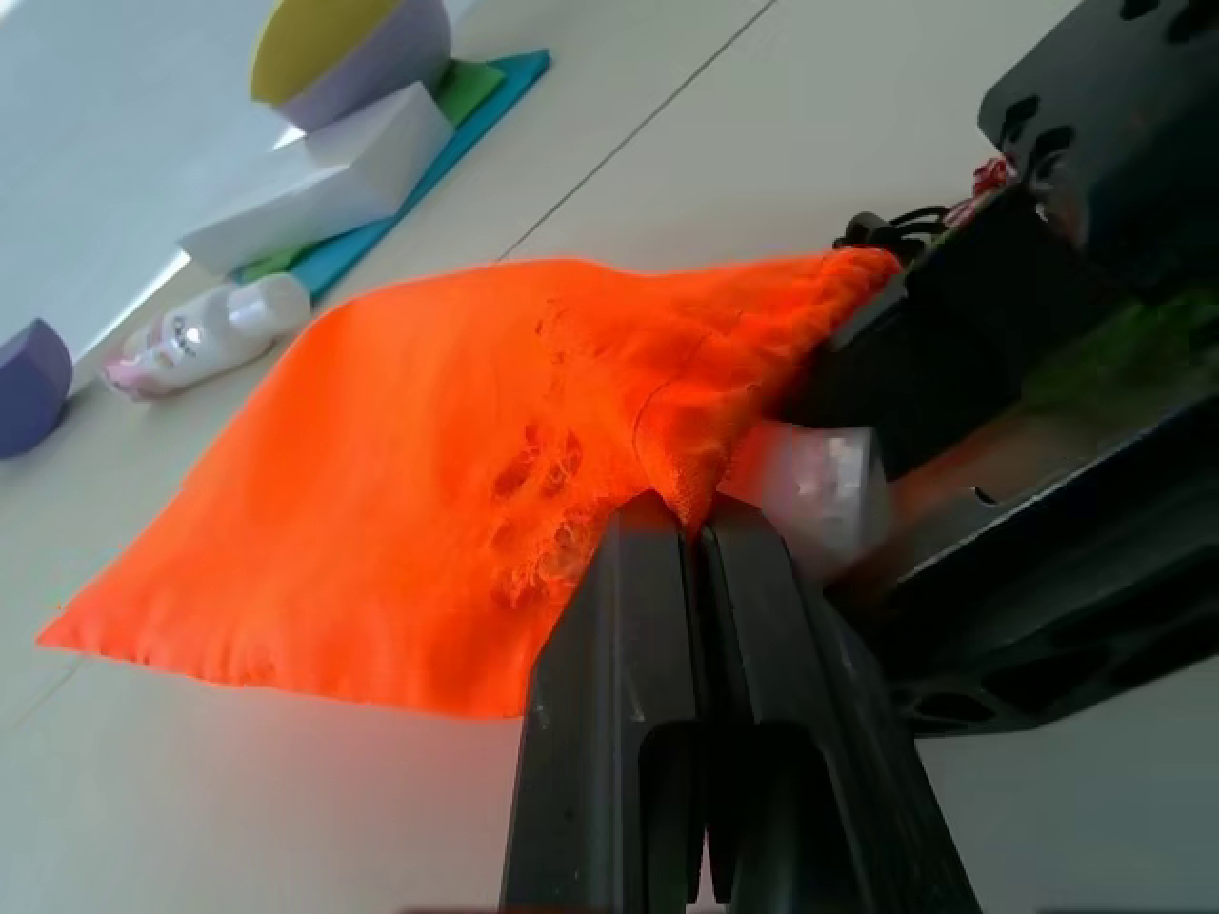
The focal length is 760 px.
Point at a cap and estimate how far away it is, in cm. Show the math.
Pixel: (269, 309)
Edge pixels: (229, 321), (307, 295)
Span in pixels = √((307 - 229)² + (321 - 295)²) = 82 px
True span ≈ 4.0 cm
Depth = focal length × true span / span in pixels = 760 × 4.0 / 82 = 37.1 cm
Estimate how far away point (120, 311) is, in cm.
75.6
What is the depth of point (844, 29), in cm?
26.8
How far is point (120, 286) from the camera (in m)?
0.748
